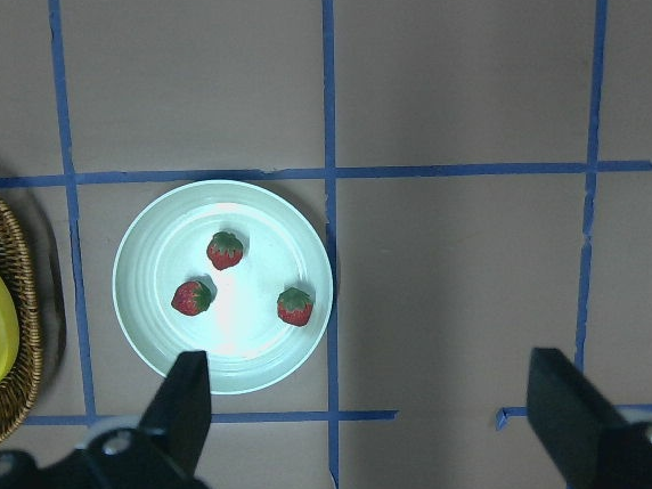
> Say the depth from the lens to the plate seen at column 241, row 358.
510 mm.
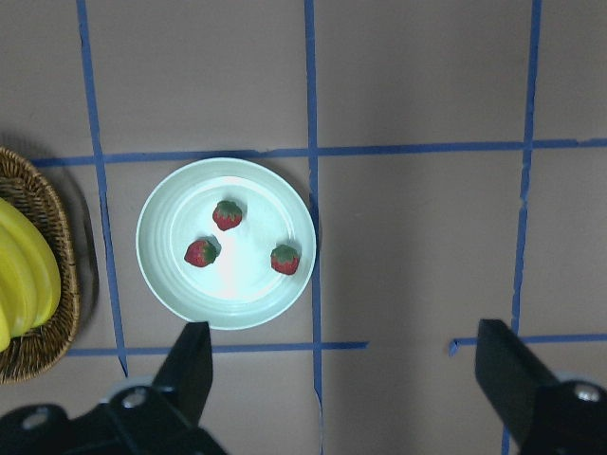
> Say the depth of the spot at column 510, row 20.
467 mm.
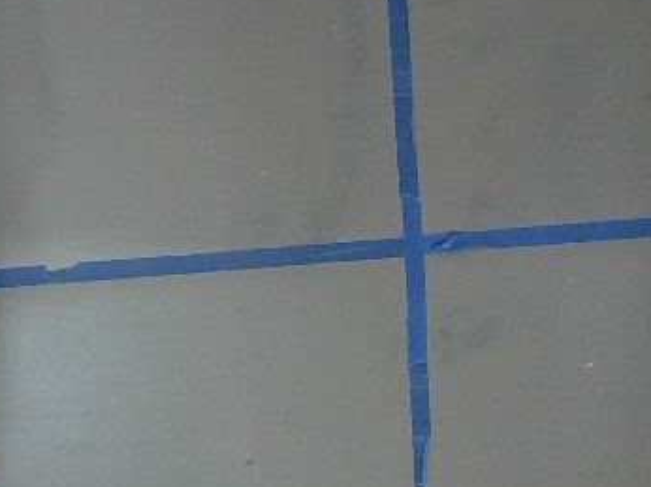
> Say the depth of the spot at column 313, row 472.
461 mm.
